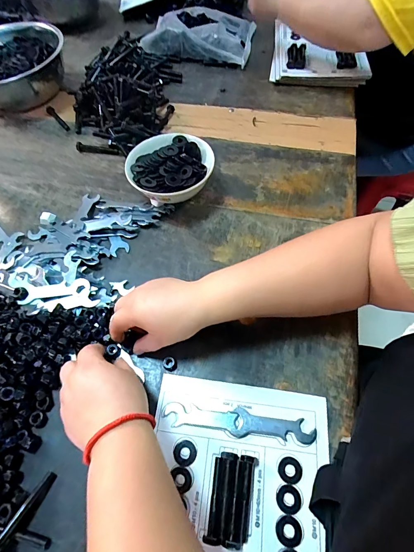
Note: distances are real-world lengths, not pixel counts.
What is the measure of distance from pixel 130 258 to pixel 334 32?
1.828 feet

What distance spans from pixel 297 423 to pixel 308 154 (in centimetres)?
45.9

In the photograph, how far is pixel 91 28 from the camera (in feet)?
2.97

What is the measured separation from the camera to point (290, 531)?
29.2cm

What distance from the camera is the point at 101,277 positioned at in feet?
1.47

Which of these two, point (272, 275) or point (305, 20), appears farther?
point (305, 20)

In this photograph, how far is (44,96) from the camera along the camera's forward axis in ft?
2.16

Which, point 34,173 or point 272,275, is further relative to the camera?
point 34,173

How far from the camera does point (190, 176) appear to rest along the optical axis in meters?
0.48

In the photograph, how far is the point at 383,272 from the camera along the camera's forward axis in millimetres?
310

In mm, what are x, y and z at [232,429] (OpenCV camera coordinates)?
(29, 170, 337)

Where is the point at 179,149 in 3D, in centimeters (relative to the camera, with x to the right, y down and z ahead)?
(-4.6, -20.7, 49.9)

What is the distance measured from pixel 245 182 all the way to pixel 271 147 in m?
0.10

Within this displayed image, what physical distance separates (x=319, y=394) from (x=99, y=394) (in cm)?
24.4

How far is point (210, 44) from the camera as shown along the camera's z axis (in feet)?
2.40

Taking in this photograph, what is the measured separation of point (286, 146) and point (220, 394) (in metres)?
0.47

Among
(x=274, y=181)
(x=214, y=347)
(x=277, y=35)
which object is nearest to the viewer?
(x=214, y=347)

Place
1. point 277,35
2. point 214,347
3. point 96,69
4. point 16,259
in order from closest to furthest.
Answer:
1. point 214,347
2. point 16,259
3. point 96,69
4. point 277,35

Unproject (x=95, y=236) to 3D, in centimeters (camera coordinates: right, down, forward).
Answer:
(-17.4, -6.1, 47.4)

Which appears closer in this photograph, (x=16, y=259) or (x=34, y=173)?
(x=16, y=259)

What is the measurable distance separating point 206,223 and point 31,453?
1.240 ft

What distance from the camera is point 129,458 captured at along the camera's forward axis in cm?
24.1

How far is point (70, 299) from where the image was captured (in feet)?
1.32
